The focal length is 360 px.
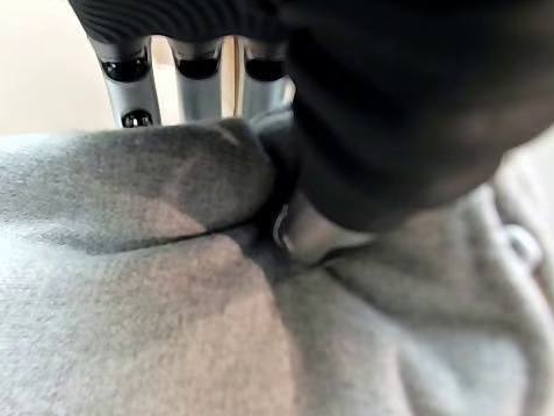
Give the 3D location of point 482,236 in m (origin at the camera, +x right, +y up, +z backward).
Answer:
(0.051, -0.007, -0.093)

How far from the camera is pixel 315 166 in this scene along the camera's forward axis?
0.244 feet

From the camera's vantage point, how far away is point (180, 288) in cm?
8.2

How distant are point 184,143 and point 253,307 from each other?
0.043 m

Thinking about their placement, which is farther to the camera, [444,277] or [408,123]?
[444,277]

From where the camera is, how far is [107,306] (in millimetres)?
76

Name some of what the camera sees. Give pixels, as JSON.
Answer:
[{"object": "grey cloth", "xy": [113, 288]}]

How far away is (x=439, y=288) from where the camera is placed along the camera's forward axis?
0.097 metres

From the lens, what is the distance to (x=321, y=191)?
0.078 m

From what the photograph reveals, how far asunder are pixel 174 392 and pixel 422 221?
71mm

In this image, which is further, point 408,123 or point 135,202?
point 135,202

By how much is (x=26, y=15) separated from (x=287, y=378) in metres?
0.391

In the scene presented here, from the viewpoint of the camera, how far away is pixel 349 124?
0.062 meters

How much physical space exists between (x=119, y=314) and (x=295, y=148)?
5.4 centimetres

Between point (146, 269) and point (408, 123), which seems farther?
point (146, 269)

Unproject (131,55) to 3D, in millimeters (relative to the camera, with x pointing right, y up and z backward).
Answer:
(-41, 43, -100)

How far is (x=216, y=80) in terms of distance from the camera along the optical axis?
133 millimetres

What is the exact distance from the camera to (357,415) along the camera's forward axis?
82 millimetres
